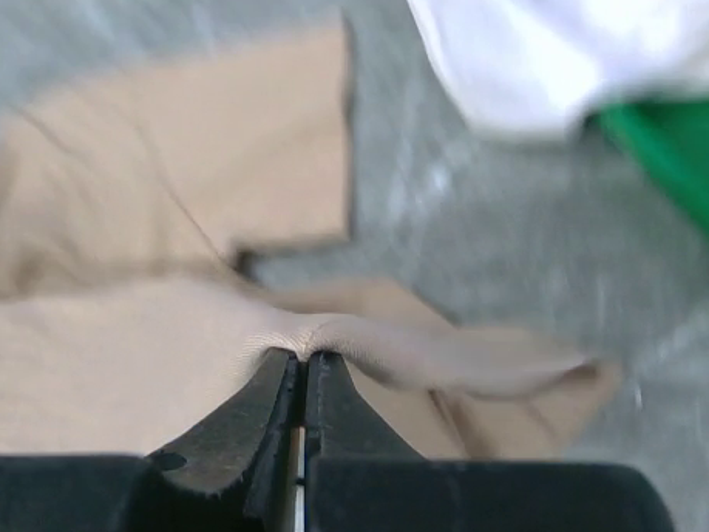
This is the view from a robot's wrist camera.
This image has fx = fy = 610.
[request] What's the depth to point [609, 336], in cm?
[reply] 37.6 cm
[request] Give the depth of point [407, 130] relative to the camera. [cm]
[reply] 43.8 cm
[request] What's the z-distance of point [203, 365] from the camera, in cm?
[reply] 42.9 cm
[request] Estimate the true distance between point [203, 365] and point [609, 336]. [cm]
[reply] 27.1 cm
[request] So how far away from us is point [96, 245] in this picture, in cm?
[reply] 49.5 cm
